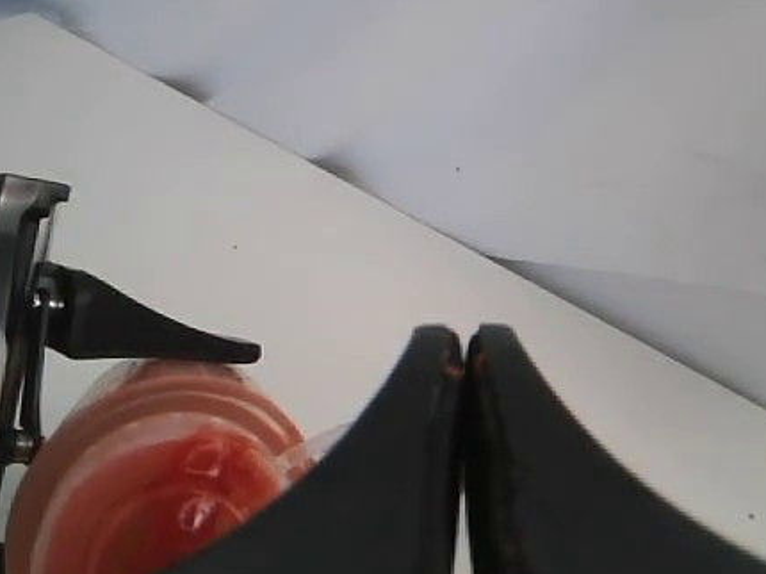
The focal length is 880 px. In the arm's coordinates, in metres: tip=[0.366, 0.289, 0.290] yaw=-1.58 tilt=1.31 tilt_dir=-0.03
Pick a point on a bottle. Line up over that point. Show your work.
Bottle: pixel (171, 451)
Where the gripper would land: below the image
Gap right in the image ≈ -0.054 m
Gap up in the image ≈ 0.043 m
Image right, in the arm's axes = (cos(yaw), sin(yaw)) = (cos(-1.58), sin(-1.58)) = (-0.009, -1.000)
Image up, in the arm's axes = (-sin(yaw), cos(yaw)) = (1.000, -0.009)
Move = gap right × image right + gap up × image up = -0.054 × (-0.009, -1.000) + 0.043 × (1.000, -0.009) = (0.043, 0.054) m
Target = tip + move = (0.366, 0.289) + (0.043, 0.054) = (0.409, 0.343) m
Length of the move = √(0.043² + 0.054²) = 0.069 m
Lined up already (within 0.02 m)? 0.069 ≥ 0.02, so no
